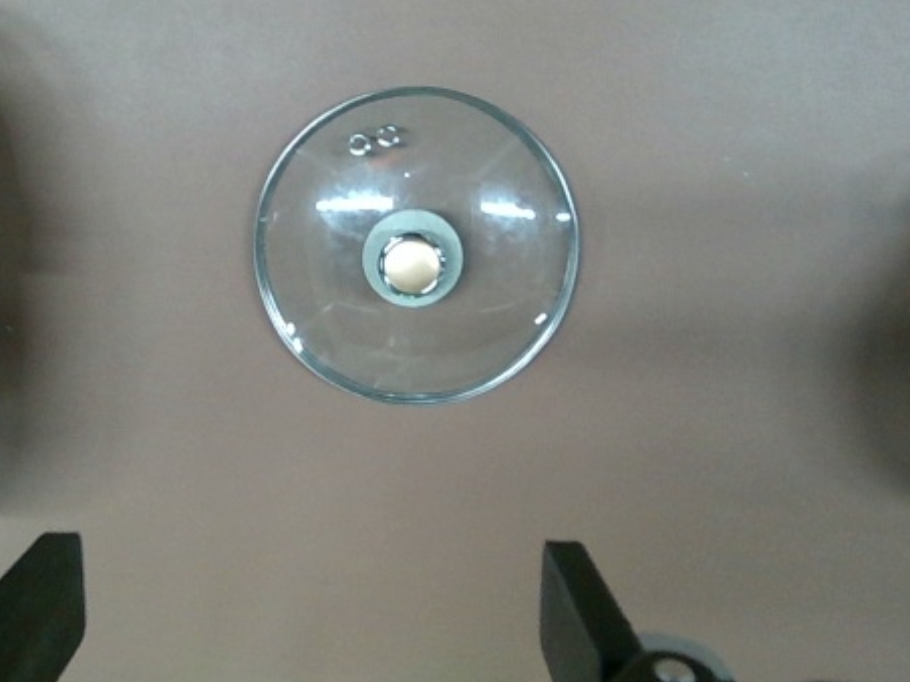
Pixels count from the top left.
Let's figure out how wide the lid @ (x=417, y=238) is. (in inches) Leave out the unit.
9.5
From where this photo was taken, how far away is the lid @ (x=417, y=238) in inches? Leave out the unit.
20.7
